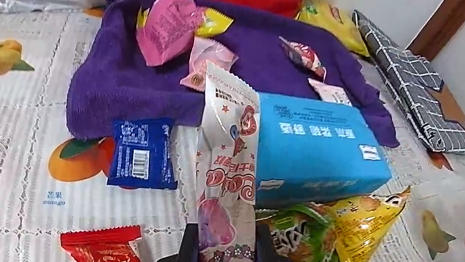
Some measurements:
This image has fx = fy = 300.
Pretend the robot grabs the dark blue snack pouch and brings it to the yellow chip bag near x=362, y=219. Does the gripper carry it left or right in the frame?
right
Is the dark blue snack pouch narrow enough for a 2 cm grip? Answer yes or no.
no
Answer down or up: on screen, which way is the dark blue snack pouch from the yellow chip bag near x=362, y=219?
up
